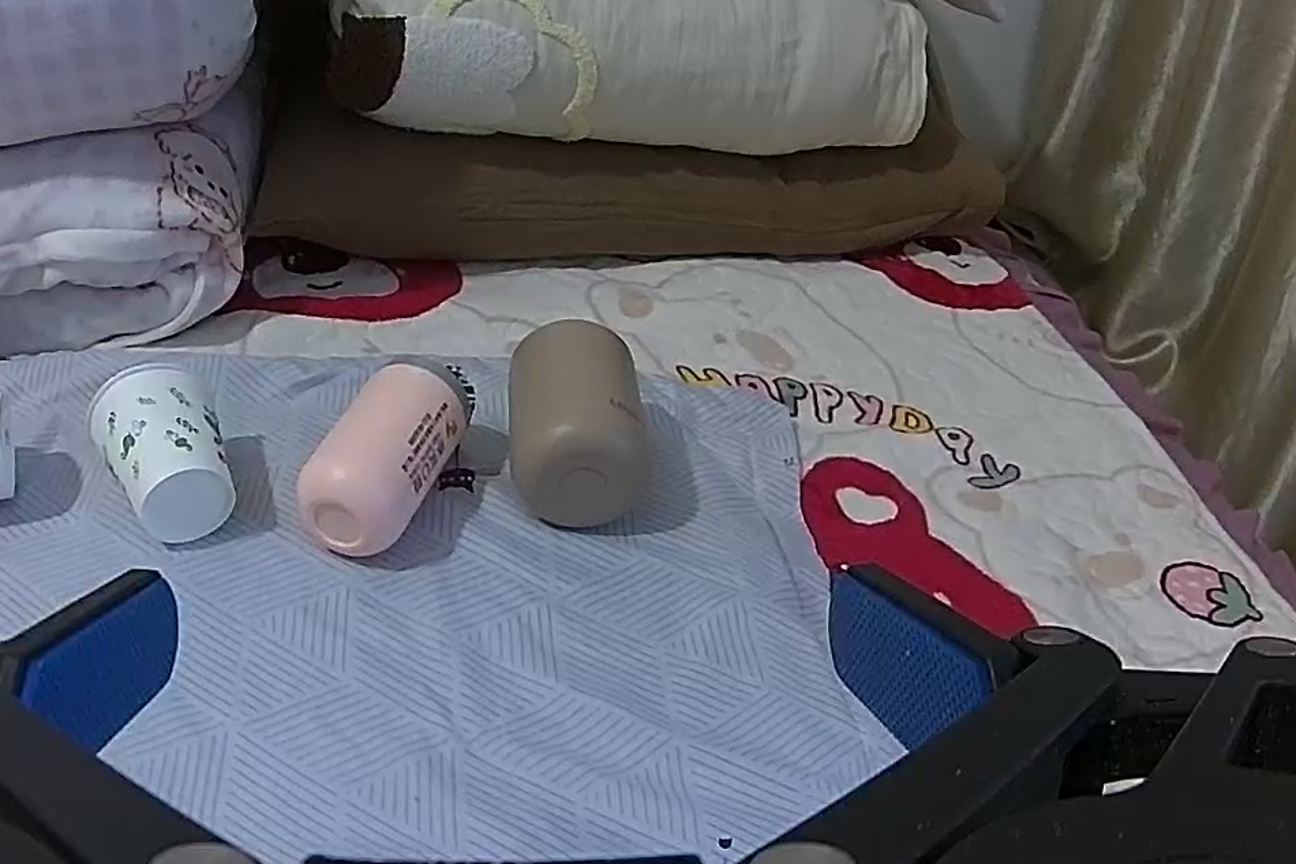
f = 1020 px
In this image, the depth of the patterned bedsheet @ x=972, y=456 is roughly 67.5 centimetres.
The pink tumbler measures 6.1 centimetres across.
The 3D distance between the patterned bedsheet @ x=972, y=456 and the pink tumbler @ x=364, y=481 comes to 44.3 centimetres.
